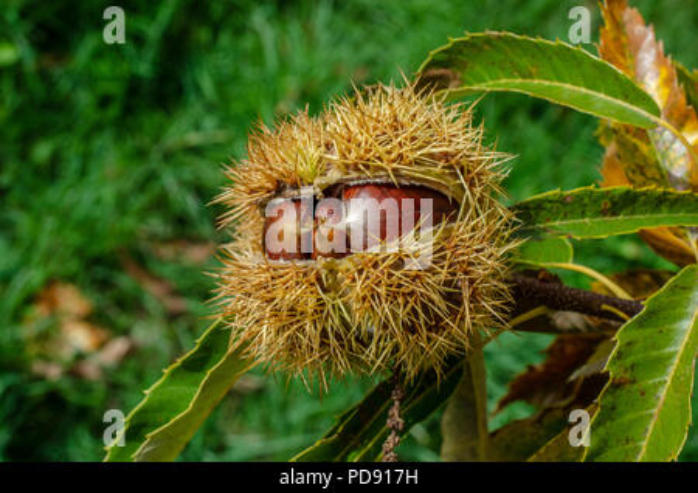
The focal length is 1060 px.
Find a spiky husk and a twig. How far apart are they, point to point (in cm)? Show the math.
Spiky husk: at (379, 281), depth ≈ 25.8 cm
Twig: at (568, 299), depth ≈ 28.4 cm
Offset across the image ≈ 5.2 cm
Depth offset = 28.4 − 25.8 = 2.6 cm
Total distance = √(offset across the image² + depth offset²) = √(5.2² + 2.6²) = 5.8 cm
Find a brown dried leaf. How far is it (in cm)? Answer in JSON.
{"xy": [554, 374], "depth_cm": 33.7}
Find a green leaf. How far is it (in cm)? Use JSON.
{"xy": [537, 76], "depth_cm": 28.6}
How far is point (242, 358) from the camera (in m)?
0.29
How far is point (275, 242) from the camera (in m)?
0.27
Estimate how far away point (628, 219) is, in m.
0.28
